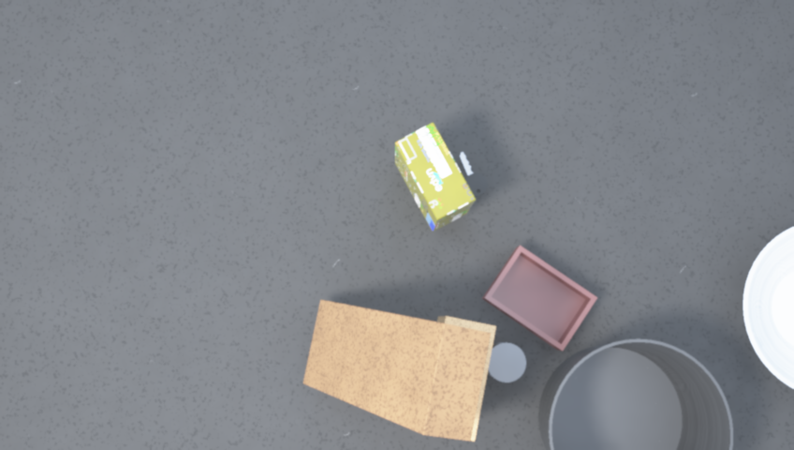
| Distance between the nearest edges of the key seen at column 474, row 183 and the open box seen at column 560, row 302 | 0.064 meters |
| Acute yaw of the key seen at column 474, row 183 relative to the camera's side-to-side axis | 50 deg |
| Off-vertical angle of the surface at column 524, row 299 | 90 deg |
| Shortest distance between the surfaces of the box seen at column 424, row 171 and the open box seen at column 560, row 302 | 0.061 meters |
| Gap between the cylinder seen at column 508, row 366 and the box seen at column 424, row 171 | 0.129 meters |
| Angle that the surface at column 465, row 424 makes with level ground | 29 deg |
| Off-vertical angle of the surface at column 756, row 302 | 46 deg |
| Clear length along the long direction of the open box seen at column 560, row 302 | 0.082 meters |
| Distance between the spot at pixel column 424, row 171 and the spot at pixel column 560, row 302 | 0.208 meters |
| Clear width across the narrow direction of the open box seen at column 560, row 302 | 0.053 meters |
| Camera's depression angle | 84 deg |
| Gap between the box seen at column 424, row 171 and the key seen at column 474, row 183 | 0.010 meters |
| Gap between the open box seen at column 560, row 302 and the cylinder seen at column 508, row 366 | 0.021 meters |
